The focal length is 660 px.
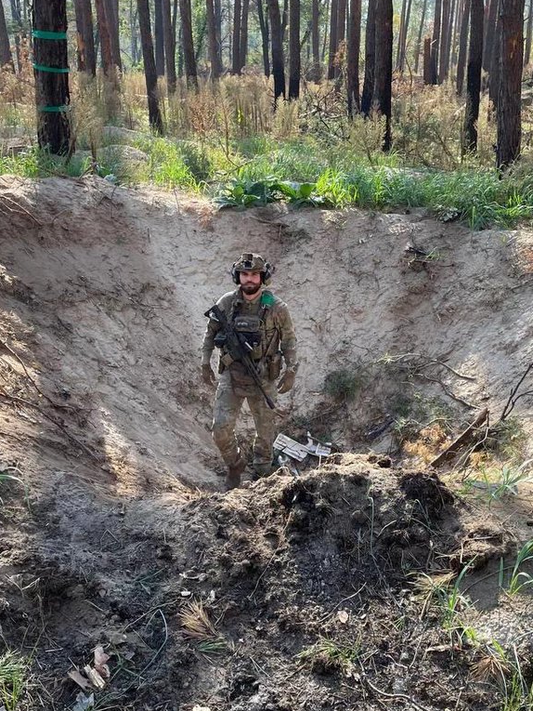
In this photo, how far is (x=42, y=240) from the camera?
263 inches

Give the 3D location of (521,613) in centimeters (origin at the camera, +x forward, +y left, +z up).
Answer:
(258, -101, -102)

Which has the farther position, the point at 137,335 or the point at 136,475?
the point at 137,335

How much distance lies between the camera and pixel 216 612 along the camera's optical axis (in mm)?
2828

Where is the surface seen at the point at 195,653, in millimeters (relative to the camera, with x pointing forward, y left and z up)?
(2645, 289, -1212)

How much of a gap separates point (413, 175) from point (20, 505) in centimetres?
689

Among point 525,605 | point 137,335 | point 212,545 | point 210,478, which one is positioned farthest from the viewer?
point 137,335

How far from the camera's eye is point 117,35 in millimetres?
21975

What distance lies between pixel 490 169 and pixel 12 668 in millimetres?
8277

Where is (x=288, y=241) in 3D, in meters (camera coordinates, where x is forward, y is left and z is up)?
(7.98, -0.26, 1.35)

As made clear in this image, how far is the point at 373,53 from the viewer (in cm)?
1473

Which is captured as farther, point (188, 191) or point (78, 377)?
point (188, 191)

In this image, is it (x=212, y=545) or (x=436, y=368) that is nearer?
(x=212, y=545)

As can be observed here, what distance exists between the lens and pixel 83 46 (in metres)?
16.3

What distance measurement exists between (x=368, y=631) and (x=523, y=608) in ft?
2.04

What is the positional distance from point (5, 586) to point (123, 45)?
89.0 metres

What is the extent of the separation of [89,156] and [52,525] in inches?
261

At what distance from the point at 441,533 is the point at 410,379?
11.3ft

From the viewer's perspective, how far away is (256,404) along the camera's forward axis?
581 cm

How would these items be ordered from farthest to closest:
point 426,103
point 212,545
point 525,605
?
point 426,103
point 212,545
point 525,605

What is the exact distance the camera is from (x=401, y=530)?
9.90 ft

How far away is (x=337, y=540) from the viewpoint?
10.0 feet

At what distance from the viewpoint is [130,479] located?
4.59 meters
